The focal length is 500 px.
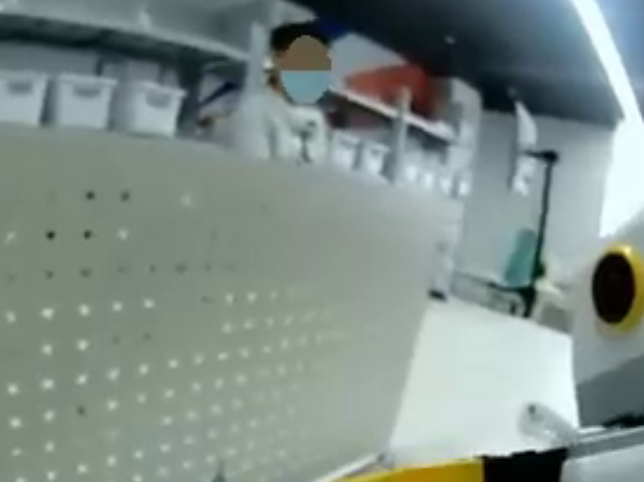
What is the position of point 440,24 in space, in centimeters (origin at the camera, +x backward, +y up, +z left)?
(-379.6, 178.7, -104.8)

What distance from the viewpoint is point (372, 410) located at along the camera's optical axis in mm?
629

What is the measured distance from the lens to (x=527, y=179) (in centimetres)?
216.1

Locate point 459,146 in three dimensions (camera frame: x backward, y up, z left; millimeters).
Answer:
(-5115, 1013, -1476)

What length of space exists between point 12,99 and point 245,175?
193.1 centimetres

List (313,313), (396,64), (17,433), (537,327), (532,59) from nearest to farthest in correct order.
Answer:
(17,433)
(313,313)
(537,327)
(532,59)
(396,64)

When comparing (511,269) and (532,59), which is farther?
(532,59)

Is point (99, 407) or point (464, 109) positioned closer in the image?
point (99, 407)

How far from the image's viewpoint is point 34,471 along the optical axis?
0.287 m

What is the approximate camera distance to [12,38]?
82.95 inches

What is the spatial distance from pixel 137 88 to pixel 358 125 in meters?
2.147

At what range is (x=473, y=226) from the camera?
5.338 m

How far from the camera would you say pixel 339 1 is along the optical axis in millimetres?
3575

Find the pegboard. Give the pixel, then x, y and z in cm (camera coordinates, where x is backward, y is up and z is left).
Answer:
(81, 353), at (-30.7, -7.5, 16.4)

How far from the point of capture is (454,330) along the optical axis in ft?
5.114

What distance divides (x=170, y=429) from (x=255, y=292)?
0.137m

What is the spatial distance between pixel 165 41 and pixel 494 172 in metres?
3.926

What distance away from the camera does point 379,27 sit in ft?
13.063
